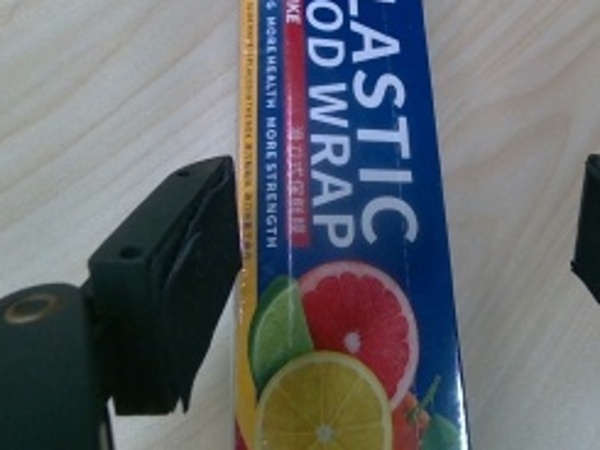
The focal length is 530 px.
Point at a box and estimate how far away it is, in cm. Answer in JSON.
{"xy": [348, 368], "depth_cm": 11.3}
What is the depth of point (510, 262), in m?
0.186
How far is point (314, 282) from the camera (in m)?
0.117
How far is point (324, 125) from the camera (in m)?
0.130
